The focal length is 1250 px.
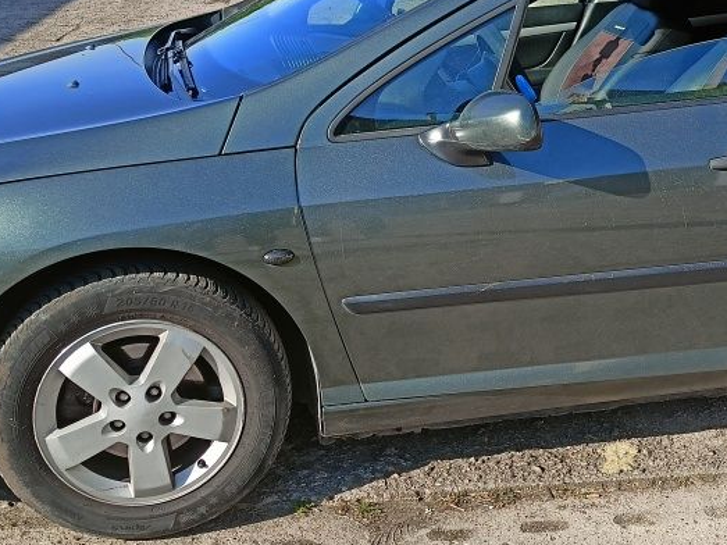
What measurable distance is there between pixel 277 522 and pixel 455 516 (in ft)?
1.54

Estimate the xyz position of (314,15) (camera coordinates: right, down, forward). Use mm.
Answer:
(-143, -762, 3721)

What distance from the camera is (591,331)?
10.7 feet

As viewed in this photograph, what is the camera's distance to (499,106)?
9.93 feet

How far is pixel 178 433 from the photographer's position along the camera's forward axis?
320cm

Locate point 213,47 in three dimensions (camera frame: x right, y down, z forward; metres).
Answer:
(-0.45, -0.68, 3.82)

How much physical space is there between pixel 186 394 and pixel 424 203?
0.77 metres

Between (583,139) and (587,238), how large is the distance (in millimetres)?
251

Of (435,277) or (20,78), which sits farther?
(20,78)

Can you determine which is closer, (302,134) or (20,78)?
(302,134)

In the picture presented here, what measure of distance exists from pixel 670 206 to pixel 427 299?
2.18ft

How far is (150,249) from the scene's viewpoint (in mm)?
3097

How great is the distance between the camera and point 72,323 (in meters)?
3.08

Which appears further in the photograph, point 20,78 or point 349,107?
point 20,78

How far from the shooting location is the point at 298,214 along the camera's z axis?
10.1ft

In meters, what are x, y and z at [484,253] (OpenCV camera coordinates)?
(0.30, -0.05, 3.12)

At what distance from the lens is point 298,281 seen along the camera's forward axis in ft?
10.2

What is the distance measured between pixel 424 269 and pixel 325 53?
0.63m

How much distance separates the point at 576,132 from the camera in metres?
3.15

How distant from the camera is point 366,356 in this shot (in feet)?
10.5

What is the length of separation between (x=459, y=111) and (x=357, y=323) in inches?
23.3
